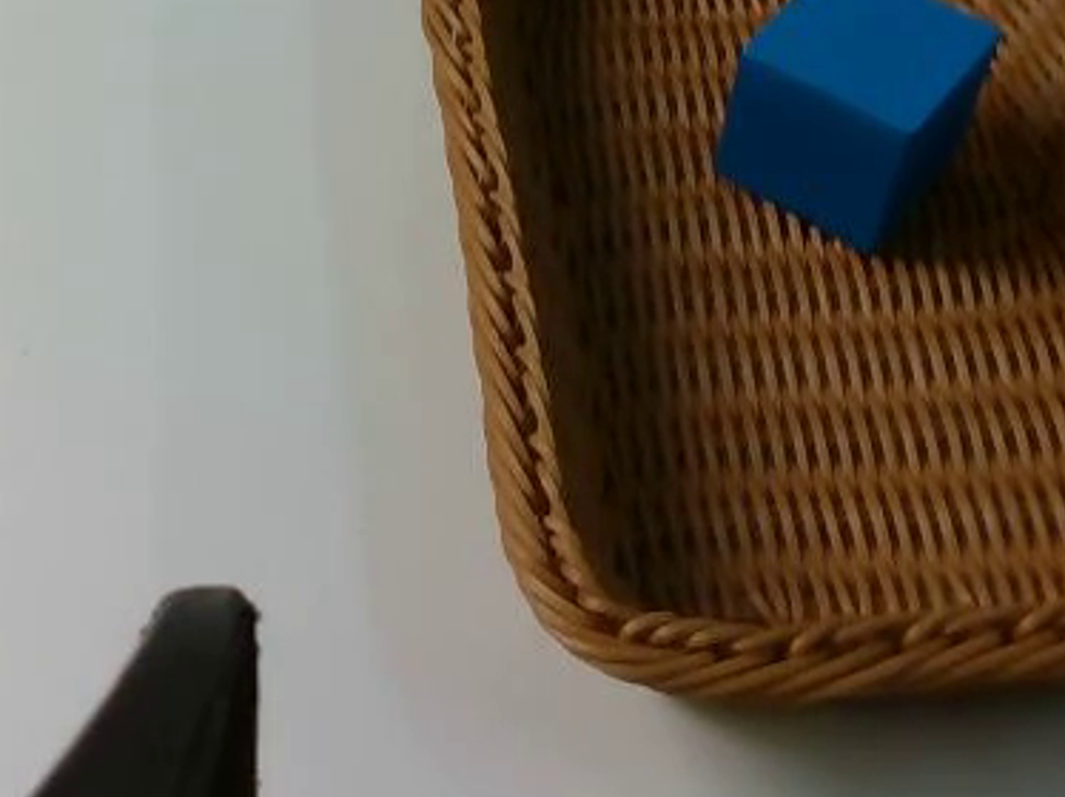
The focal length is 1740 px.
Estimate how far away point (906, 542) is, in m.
0.437
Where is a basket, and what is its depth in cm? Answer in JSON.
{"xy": [491, 203], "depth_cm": 43.9}
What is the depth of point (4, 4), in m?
0.590
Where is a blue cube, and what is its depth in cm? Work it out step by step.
Location: (858, 101)
Edges: (744, 46), (953, 150)
Size in the image = √((953 − 744)² + (150 − 46)²) = 233 px
Actual size ≈ 6.6 cm
Depth = focal length × actual size / size in the image = 1740 × 6.6 / 233 = 49.3 cm
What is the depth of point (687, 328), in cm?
48.2
